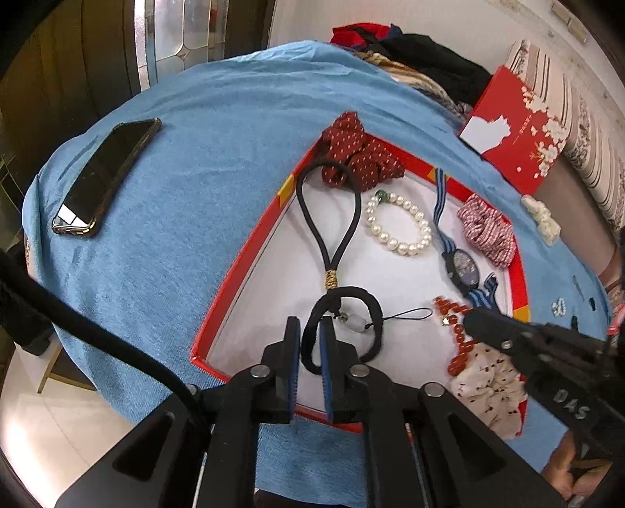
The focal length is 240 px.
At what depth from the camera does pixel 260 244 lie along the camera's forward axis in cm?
15.4

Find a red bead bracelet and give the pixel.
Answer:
(461, 340)

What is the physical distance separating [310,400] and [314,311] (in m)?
0.053

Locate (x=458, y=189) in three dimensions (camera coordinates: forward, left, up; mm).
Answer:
(242, -179, 87)

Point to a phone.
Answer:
(105, 176)

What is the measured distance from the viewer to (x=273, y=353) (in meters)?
0.095

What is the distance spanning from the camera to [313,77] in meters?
0.358

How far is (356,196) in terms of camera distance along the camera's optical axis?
0.185 metres

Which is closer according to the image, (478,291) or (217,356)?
(217,356)

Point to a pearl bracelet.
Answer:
(398, 226)

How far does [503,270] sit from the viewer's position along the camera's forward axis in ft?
0.723

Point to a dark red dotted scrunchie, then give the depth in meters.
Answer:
[359, 156], 0.192 meters

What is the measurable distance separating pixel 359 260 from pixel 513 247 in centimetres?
20.0

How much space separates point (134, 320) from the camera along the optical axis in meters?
0.126

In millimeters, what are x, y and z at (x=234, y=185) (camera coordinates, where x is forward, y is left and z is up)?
(188, 64, 65)

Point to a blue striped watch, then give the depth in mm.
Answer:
(461, 266), 185 mm

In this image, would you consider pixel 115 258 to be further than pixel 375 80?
No

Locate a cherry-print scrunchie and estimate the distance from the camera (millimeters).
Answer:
(488, 386), 120 millimeters

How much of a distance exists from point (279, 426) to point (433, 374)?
0.362 ft

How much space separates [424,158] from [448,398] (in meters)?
0.318

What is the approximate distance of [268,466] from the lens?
0.347ft

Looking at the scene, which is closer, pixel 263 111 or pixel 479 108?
pixel 263 111

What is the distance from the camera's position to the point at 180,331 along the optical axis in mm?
130
